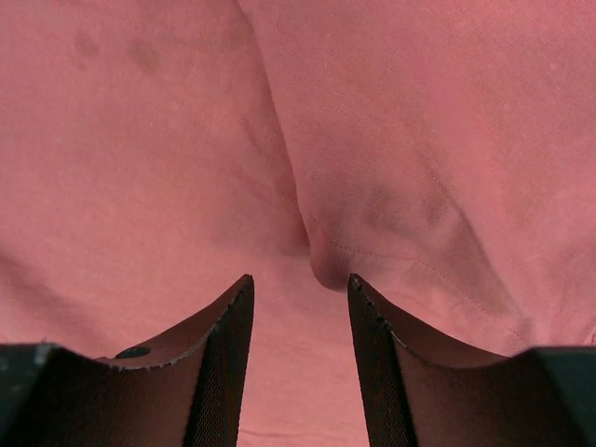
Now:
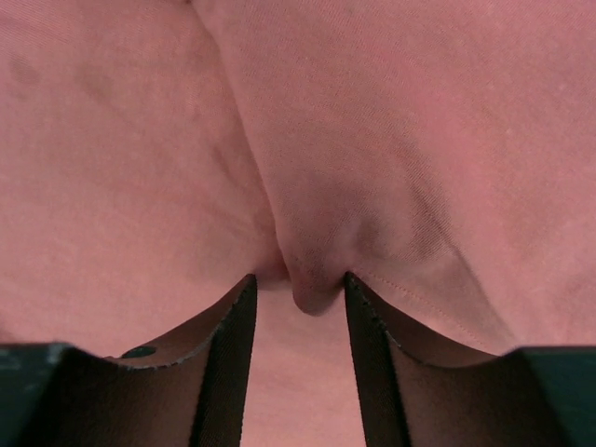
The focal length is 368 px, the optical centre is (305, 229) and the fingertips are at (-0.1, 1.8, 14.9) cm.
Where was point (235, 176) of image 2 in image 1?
[260, 144]
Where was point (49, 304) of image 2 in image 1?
[87, 262]
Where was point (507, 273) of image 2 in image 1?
[505, 240]
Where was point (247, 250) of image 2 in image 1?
[268, 213]
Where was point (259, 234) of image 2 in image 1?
[279, 198]
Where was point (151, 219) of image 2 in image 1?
[183, 182]
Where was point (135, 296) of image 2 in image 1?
[164, 256]
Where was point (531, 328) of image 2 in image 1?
[528, 292]
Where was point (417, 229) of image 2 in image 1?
[423, 196]
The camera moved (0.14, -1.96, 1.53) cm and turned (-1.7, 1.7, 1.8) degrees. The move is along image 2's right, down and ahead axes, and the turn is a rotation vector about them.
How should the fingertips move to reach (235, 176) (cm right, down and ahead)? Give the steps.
Same point in image 1: (260, 144)
Lens distortion: small
Corrected for the turn = (260, 144) rotated by (1.7, -1.7, -1.8) degrees = (246, 134)
Parallax in y = 134 - 176 = -42 px
Pixels from centre = 134 - 229 = -95 px
Depth = (focal length * move down - pixels from centre * move ahead) / parallax = (368 * (-1.96) - (-95) * 1.53) / (-42) = (-721.28 - (-145.35)) / (-42) = -575.93 / (-42) = 13.7 cm
Right of the camera = (x - centre x) * depth / focal length = (235 - 305) * 13.7 / 368 = -2.6 cm
Down from the camera = (y - centre y) * depth / focal length = (176 - 229) * 13.7 / 368 = -2.0 cm
Offset = (right, down, depth) - fingertips = (-2.6, -2.0, 13.7) - (-0.1, 1.8, 14.9) = (-2.5, -3.8, -1.2) cm
Between the fingers? no
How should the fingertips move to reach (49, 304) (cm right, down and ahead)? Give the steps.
Same point in image 1: (87, 262)
Lens distortion: small
Corrected for the turn = (87, 262) rotated by (1.7, -1.7, -1.8) degrees = (74, 259)
Parallax in y = 259 - 304 = -45 px
Pixels from centre = 259 - 229 = 30 px
Depth = (focal length * move down - pixels from centre * move ahead) / parallax = (368 * (-1.96) - 30 * 1.53) / (-45) = (-721.28 - 45.9) / (-45) = -767.18 / (-45) = 17.0 cm
Right of the camera ~ -12.0 cm
Down from the camera ~ 3.6 cm
Offset = (right, down, depth) - fingertips = (-12.0, 3.6, 17.0) - (-0.1, 1.8, 14.9) = (-11.9, 1.8, 2.1) cm
Between the fingers? no
